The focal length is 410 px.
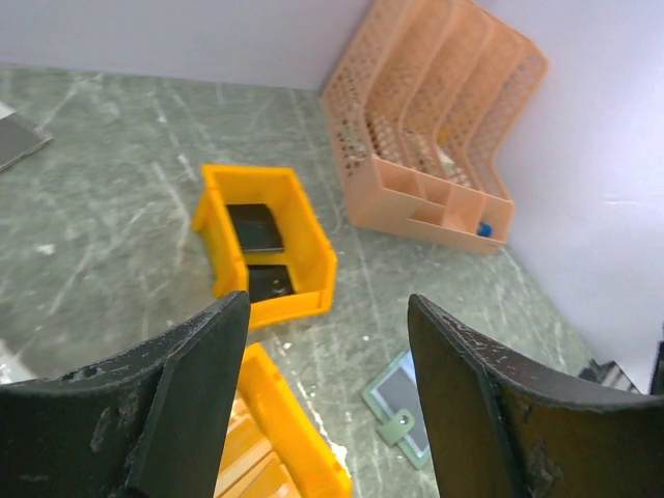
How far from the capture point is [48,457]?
0.051 metres

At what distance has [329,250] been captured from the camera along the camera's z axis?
463 mm

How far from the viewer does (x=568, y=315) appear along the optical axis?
0.827 metres

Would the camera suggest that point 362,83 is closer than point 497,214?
Yes

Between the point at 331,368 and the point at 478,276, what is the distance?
38.1 cm

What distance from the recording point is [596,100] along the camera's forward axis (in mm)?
721

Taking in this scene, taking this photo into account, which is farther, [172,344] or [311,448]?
[311,448]

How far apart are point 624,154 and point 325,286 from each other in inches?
24.15

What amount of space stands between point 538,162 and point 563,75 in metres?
0.163

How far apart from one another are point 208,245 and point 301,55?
0.429m

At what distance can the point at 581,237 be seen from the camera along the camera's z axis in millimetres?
785

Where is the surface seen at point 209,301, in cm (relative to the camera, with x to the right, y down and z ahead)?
(-13.3, 5.4, 44.3)

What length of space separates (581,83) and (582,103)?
0.115ft

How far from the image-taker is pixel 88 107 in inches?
20.04

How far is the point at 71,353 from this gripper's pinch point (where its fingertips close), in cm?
31.1

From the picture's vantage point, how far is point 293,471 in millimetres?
364

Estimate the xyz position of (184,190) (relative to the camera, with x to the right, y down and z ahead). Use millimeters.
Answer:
(-185, -77, 511)

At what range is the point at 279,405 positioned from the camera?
34.8cm

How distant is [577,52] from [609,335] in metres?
0.539

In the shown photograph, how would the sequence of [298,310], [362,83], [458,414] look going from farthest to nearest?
[362,83]
[298,310]
[458,414]

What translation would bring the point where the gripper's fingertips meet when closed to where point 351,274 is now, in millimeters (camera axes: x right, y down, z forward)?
(27, 13, 423)

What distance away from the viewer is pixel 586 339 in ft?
2.685

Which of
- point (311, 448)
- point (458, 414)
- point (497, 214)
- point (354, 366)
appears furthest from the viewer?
point (497, 214)

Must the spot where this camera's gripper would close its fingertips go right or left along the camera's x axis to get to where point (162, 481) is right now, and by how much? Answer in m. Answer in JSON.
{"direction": "left", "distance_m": 0.034}

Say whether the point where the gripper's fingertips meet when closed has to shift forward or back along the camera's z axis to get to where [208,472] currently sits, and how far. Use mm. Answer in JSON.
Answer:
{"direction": "back", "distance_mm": 46}

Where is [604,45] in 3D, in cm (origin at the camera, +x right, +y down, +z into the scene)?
(47.5, -35.9, 69.8)

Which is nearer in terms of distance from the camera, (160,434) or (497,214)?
(160,434)
